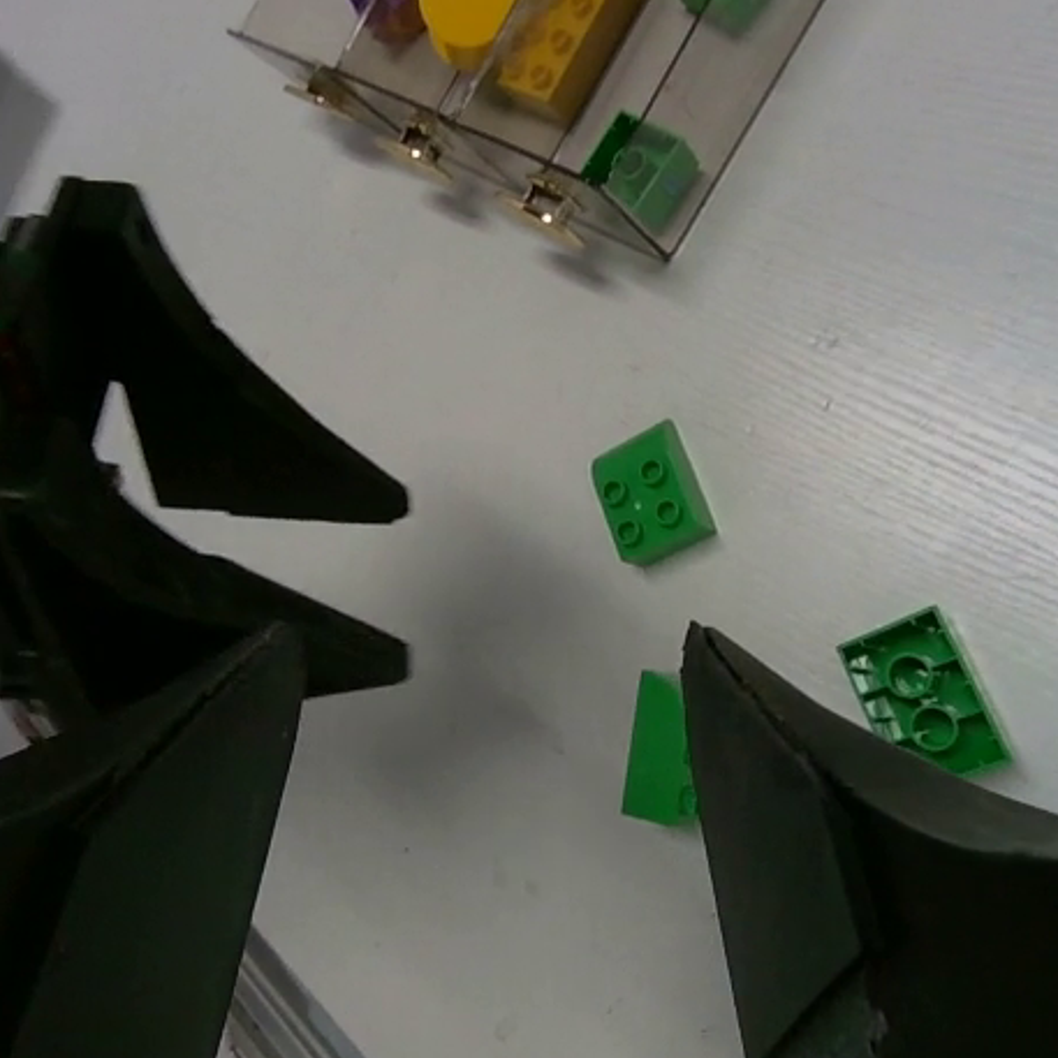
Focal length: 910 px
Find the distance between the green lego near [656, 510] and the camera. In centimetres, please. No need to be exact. 32cm
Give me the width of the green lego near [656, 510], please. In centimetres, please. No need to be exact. 3cm
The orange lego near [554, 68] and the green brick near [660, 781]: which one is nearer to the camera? The green brick
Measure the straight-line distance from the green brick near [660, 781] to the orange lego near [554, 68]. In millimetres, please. 285mm
